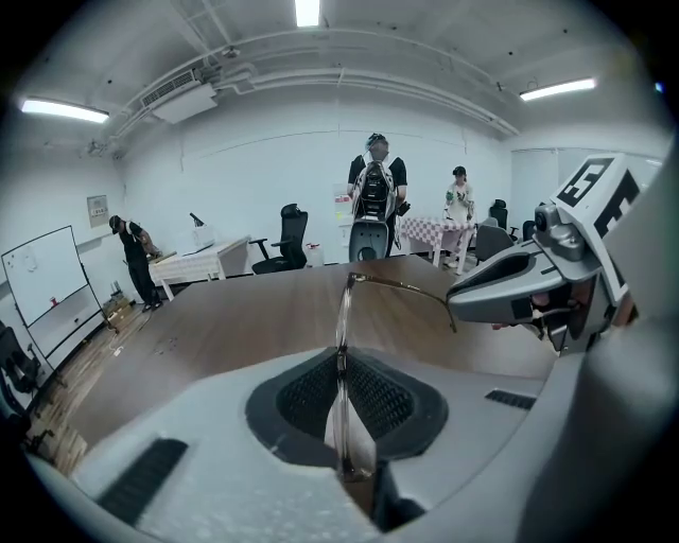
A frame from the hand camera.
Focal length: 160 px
**Question:** From the camera, how far is the surface at (x=224, y=165)?
**Answer:** Estimated at 1.85 meters.

**Question:** Farther one, the surface at (x=284, y=144) or the surface at (x=437, y=171)?
**Answer:** The surface at (x=437, y=171) is further away.

**Question:** What's the depth to the surface at (x=245, y=215)?
**Answer:** About 2.15 meters.

**Question:** i need the depth for the surface at (x=308, y=203)
**Answer:** Close to 2.22 meters.

**Question:** What is the depth value of the surface at (x=259, y=147)?
**Answer:** 1.85 meters, roughly.

**Question:** What's the distance to the surface at (x=221, y=365) from the camera position?
**Answer:** 0.28 meters.

**Question:** Please compute the straight-line distance between the surface at (x=308, y=203) and the surface at (x=259, y=147).
**Answer:** Roughly 1.12 meters.

